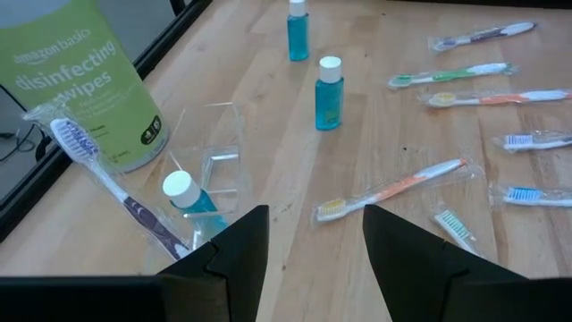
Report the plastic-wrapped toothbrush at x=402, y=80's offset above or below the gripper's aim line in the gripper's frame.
Up: 0.026 m
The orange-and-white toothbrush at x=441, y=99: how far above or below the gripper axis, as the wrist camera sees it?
Up: 0.005 m
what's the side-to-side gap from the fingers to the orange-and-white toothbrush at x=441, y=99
Right: 0.192 m
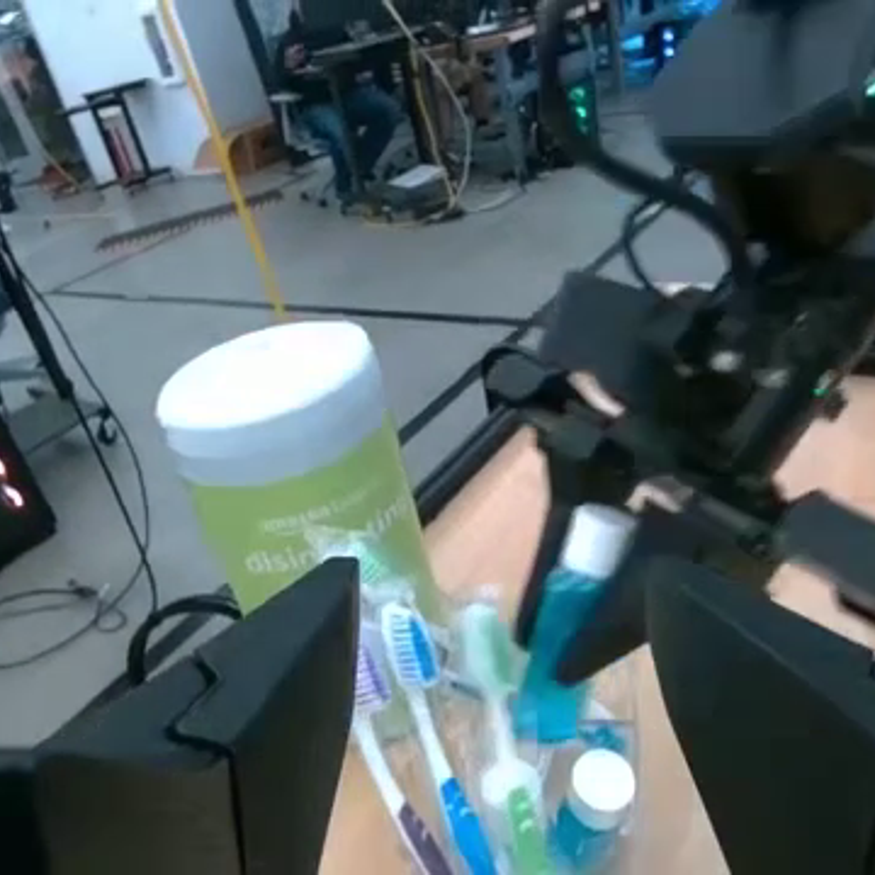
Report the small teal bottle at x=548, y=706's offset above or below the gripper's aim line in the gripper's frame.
Down: 0.133 m
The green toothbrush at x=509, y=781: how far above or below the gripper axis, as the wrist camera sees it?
Down: 0.149 m
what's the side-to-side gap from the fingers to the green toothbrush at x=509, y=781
Right: 0.018 m
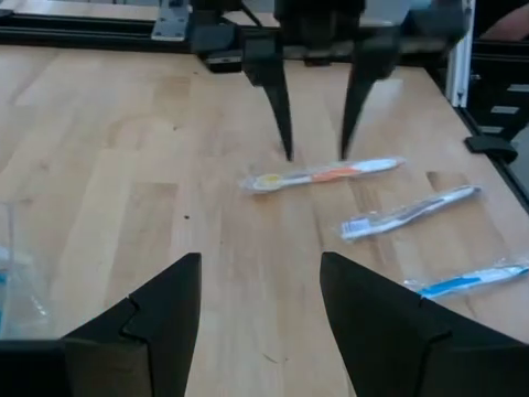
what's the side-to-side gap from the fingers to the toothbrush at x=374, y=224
Right: 0.132 m
